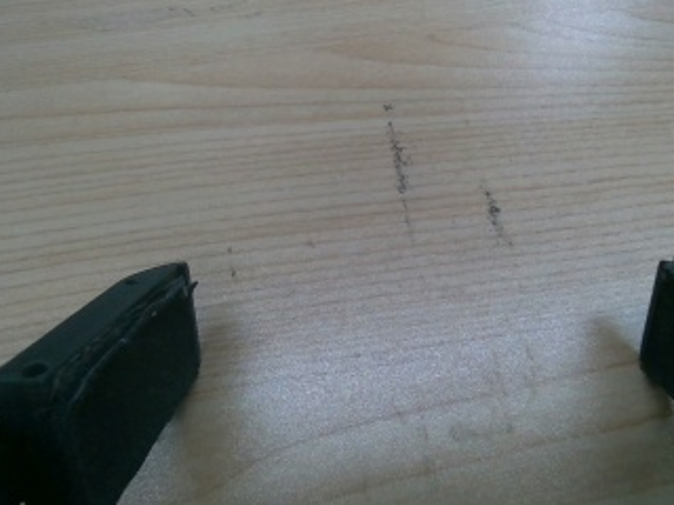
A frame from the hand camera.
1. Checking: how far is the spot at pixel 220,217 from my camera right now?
approximately 11.4 cm
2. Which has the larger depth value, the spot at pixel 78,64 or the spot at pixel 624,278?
the spot at pixel 78,64
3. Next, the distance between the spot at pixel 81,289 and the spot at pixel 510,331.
approximately 9.7 cm
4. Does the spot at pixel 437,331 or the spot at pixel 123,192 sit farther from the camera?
the spot at pixel 123,192
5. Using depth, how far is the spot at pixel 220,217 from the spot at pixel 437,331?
approximately 5.9 cm
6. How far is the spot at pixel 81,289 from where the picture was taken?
approximately 10.9 cm
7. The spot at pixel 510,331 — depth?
approximately 9.6 cm
